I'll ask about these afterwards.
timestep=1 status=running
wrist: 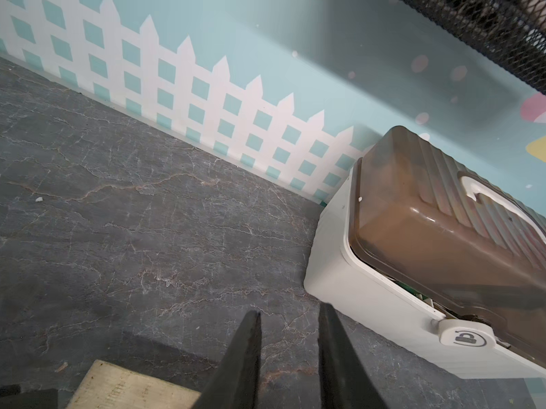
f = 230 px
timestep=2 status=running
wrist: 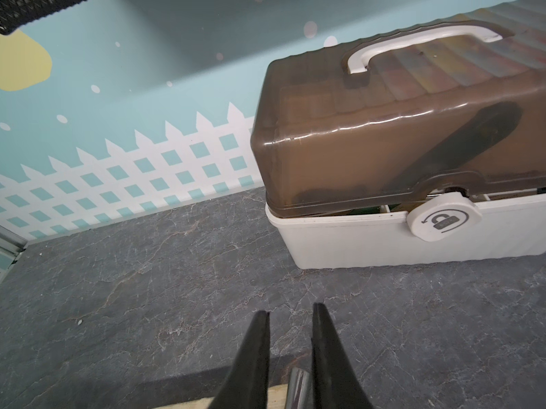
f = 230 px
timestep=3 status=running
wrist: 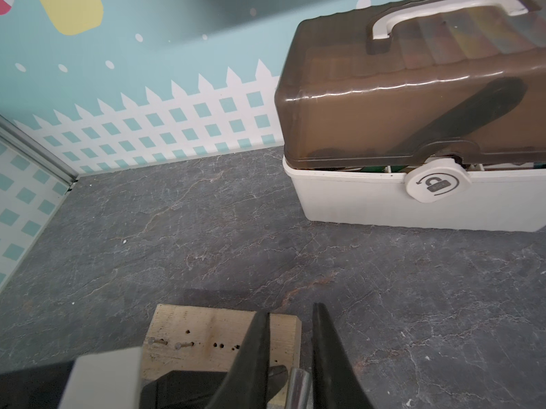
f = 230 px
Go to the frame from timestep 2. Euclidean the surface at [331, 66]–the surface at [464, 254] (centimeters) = 26
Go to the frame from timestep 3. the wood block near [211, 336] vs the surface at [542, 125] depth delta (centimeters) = 12
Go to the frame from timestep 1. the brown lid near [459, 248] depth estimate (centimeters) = 21
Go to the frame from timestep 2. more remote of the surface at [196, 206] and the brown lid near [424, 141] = surface at [196, 206]
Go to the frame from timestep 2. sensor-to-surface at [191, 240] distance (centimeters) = 44
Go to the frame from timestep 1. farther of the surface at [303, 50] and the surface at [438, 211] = surface at [303, 50]
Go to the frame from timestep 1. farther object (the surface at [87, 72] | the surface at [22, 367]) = surface at [87, 72]
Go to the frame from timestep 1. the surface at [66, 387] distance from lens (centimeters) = 22
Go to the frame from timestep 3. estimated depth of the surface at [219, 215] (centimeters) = 45
